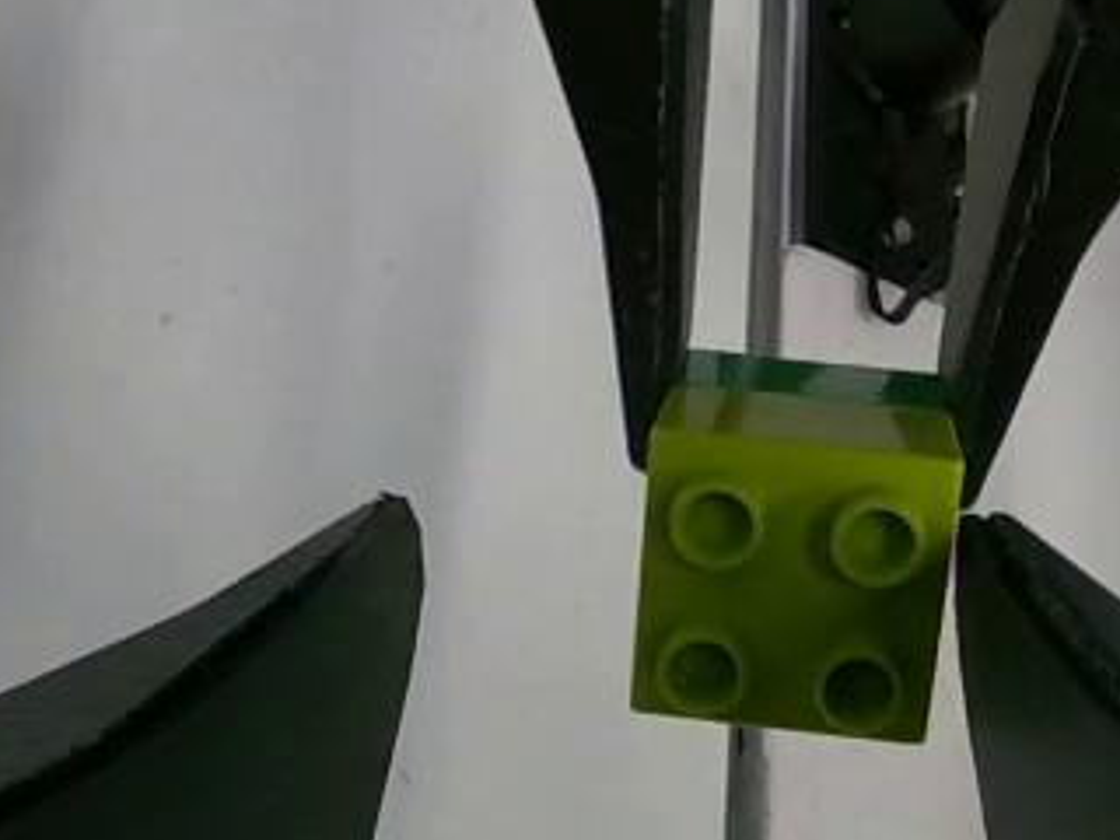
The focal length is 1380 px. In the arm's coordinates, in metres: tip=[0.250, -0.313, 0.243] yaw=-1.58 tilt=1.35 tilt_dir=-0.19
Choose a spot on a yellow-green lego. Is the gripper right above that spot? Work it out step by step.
Yellow-green lego: pixel (799, 523)
Where the gripper would land: (683, 535)
Offset right in the picture ~ 0.000 m
Offset up in the picture ~ -0.003 m
Picture right, in the arm's axes = (cos(yaw), sin(yaw)) = (cos(-1.58), sin(-1.58)) = (-0.009, -1.000)
Picture up, in the arm's axes = (-sin(yaw), cos(yaw)) = (1.000, -0.009)
Move = offset right * picture right + offset up * picture up = 0.000 * (-0.009, -1.000) + (-0.003) * (1.000, -0.009) = (-0.003, 0.000) m
Target = tip + move = (0.250, -0.313) + (-0.003, 0.000) = (0.247, -0.313) m
Distance to move = sqrt((-0.003)**2 + 0.000**2) = 0.003 m
Lined up (within 0.02 m)? 0.003 < 0.02, so yes
